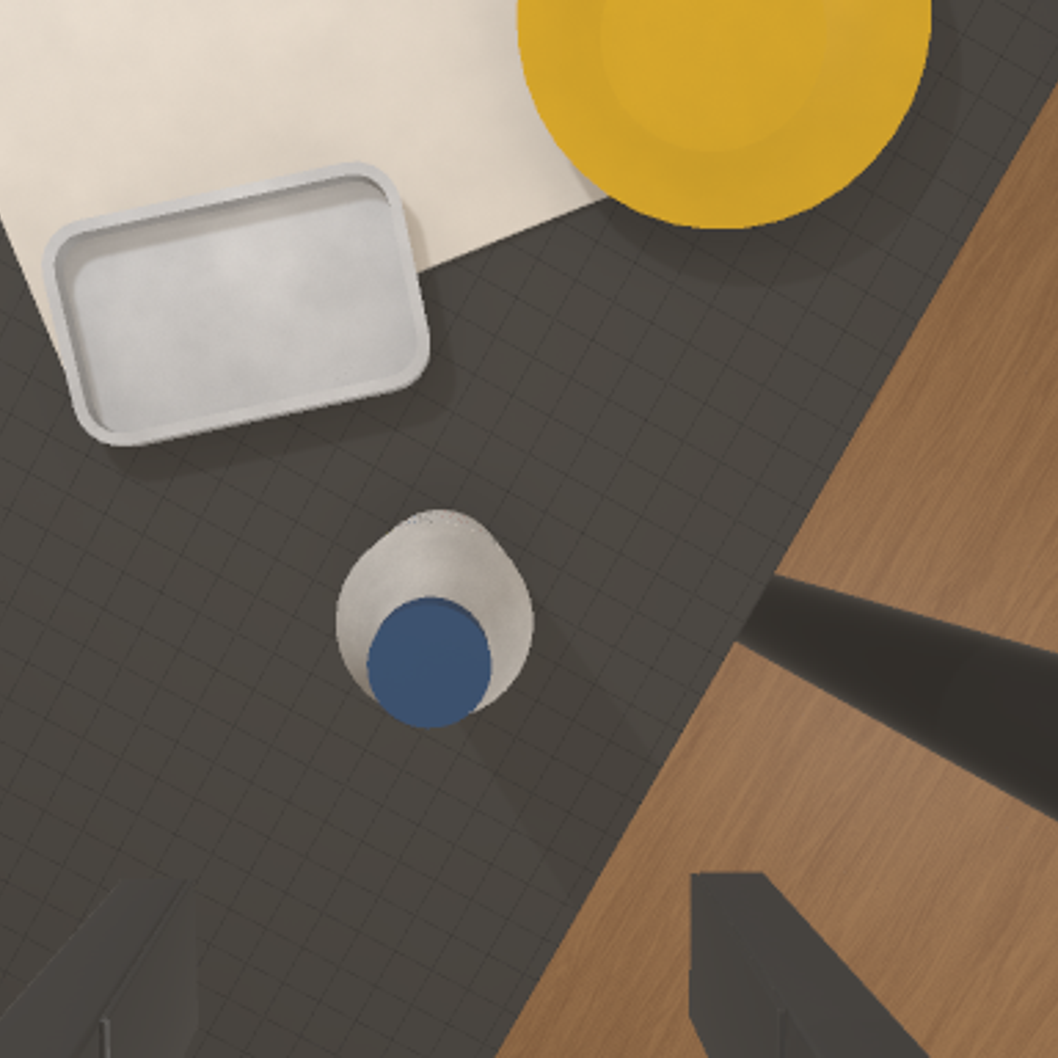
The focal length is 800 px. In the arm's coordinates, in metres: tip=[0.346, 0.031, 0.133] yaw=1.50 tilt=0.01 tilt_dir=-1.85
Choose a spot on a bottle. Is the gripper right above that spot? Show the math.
Bottle: at (433, 637)
Spot straight below the gripper: (447, 708)
Error right in the picture ~ -0.003 m
Error up in the picture ~ 0.029 m
Picture right, in the arm's axes = (cos(yaw), sin(yaw)) = (cos(1.50), sin(1.50)) = (0.071, 0.997)
Picture up, in the arm's axes = (-sin(yaw), cos(yaw)) = (-0.997, 0.071)
Move = error right * picture right + error up * picture up = -0.003 * (0.071, 0.997) + 0.029 * (-0.997, 0.071) = (-0.029, -0.001) m
New position = tip + move = (0.346, 0.031) + (-0.029, -0.001) = (0.317, 0.030) m
Length of the move = sqrt((-0.029)**2 + (-0.001)**2) = 0.029 m
Lined up (within 0.02 m)? 0.029 >= 0.02, so no
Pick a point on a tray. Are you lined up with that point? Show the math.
Tray: at (238, 304)
Spot straight below the gripper: (447, 708)
Error right in the picture ~ -0.098 m
Error up in the picture ~ 0.149 m
Picture right, in the arm's axes = (cos(yaw), sin(yaw)) = (cos(1.50), sin(1.50)) = (0.071, 0.997)
Picture up, in the arm's axes = (-sin(yaw), cos(yaw)) = (-0.997, 0.071)
Move = error right * picture right + error up * picture up = -0.098 * (0.071, 0.997) + 0.149 * (-0.997, 0.071) = (-0.156, -0.087) m
New position = tip + move = (0.346, 0.031) + (-0.156, -0.087) = (0.190, -0.056) m
Length of the move = sqrt((-0.156)**2 + (-0.087)**2) = 0.179 m
Lined up (within 0.02 m)? 0.179 >= 0.02, so no
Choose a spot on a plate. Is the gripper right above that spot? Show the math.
Plate: at (723, 97)
Spot straight below the gripper: (447, 708)
Error right in the picture ~ 0.127 m
Error up in the picture ~ 0.242 m
Picture right, in the arm's axes = (cos(yaw), sin(yaw)) = (cos(1.50), sin(1.50)) = (0.071, 0.997)
Picture up, in the arm's axes = (-sin(yaw), cos(yaw)) = (-0.997, 0.071)
Move = error right * picture right + error up * picture up = 0.127 * (0.071, 0.997) + 0.242 * (-0.997, 0.071) = (-0.232, 0.144) m
New position = tip + move = (0.346, 0.031) + (-0.232, 0.144) = (0.114, 0.175) m
Length of the move = sqrt((-0.232)**2 + 0.144**2) = 0.273 m
Lined up (within 0.02 m)? 0.273 >= 0.02, so no
